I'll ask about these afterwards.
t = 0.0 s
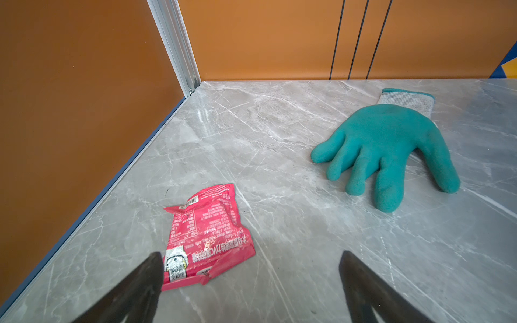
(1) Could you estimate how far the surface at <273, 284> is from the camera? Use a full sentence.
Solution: The range from the camera to the surface at <273, 284> is 0.150 m.
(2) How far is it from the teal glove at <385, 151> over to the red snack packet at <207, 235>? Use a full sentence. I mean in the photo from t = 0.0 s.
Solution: Taking depth into account, the teal glove at <385, 151> and the red snack packet at <207, 235> are 0.211 m apart.
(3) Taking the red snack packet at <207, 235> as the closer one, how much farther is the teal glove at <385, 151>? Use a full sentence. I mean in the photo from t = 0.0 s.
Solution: Behind the red snack packet at <207, 235>, at a greater camera distance, sits the teal glove at <385, 151>, by 0.037 m.
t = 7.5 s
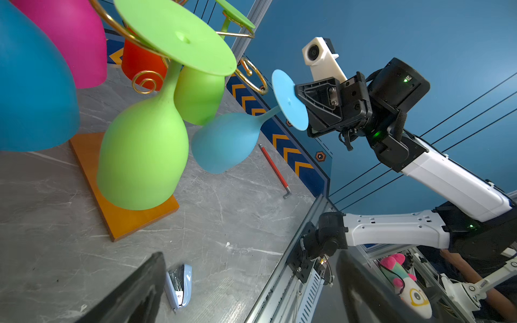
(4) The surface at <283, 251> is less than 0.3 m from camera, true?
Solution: No
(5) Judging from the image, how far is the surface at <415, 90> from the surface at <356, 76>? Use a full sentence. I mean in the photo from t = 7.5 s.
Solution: The 3D distance between the surface at <415, 90> and the surface at <356, 76> comes to 0.097 m.
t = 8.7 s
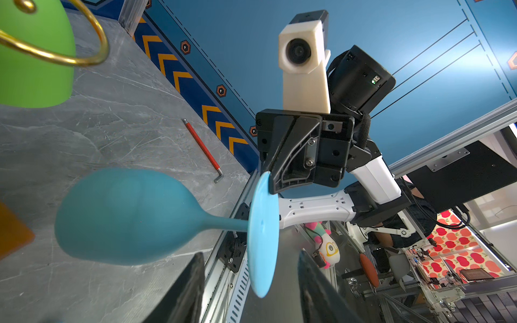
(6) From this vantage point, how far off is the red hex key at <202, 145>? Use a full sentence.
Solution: The distance from the camera to the red hex key at <202, 145> comes out to 0.612 m.
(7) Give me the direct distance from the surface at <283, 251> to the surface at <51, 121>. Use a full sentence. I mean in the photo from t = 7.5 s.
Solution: A straight line from the surface at <283, 251> to the surface at <51, 121> would be 0.517 m long.
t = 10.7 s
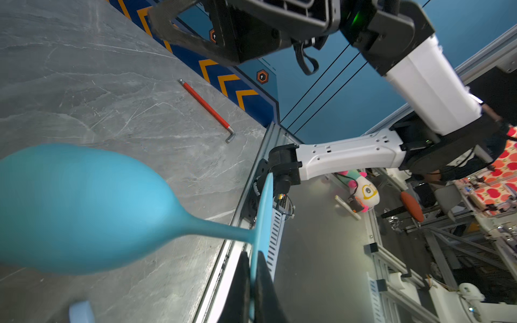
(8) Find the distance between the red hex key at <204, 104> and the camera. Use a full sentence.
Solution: Relative to the camera, the red hex key at <204, 104> sits at a depth of 0.545 m.
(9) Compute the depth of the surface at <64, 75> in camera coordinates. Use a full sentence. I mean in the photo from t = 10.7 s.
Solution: The surface at <64, 75> lies at roughly 0.371 m from the camera.
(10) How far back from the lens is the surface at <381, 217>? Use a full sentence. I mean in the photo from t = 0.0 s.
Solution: The estimated depth of the surface at <381, 217> from the camera is 0.175 m.
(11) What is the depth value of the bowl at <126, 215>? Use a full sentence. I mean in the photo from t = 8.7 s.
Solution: From where the picture was taken, the bowl at <126, 215> is about 0.135 m away.
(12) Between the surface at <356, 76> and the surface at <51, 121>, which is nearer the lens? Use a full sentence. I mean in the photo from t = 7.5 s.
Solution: When the surface at <51, 121> and the surface at <356, 76> are compared by distance to the camera, the closer is the surface at <51, 121>.
